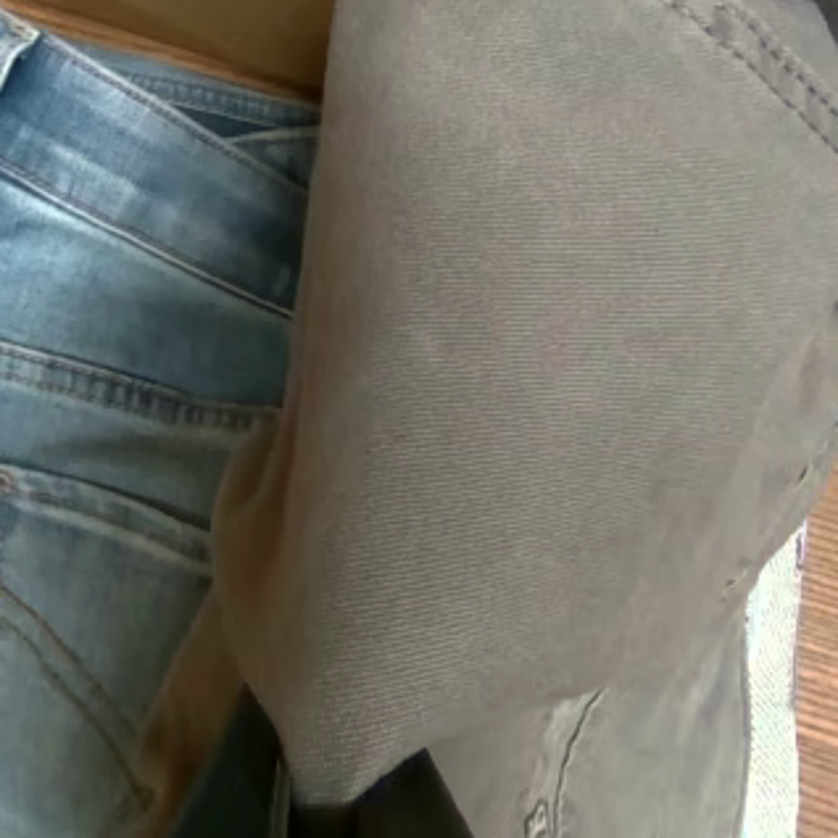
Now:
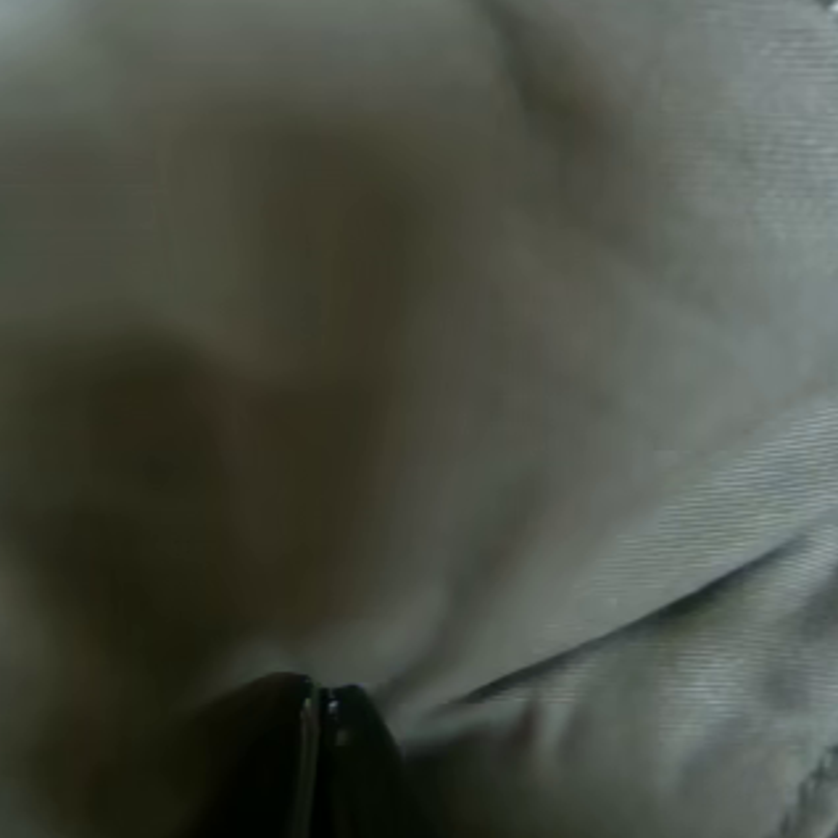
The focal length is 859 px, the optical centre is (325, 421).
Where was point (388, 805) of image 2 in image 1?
on the gripper
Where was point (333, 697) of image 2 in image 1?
on the gripper
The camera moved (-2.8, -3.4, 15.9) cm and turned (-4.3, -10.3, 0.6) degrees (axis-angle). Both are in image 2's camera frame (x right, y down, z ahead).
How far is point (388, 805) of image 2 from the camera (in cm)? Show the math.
Match in image 1: it moves with the camera, so can't triangulate
Estimated depth ≈ 6.5 cm
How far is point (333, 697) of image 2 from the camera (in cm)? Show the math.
Match in image 1: it moves with the camera, so can't triangulate
Estimated depth ≈ 8.7 cm
